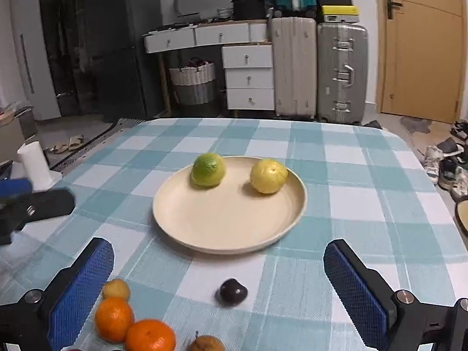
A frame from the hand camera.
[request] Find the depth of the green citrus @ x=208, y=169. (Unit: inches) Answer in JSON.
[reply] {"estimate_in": 15}
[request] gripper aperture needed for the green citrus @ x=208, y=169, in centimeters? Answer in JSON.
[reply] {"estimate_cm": 5}
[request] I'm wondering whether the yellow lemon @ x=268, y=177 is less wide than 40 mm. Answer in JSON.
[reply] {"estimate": false}
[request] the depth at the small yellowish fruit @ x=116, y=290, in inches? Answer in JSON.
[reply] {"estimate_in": 9}
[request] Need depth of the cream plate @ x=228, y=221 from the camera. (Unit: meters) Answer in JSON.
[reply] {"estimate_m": 0.33}
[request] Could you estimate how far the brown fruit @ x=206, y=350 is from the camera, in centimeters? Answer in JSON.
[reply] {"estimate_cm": 17}
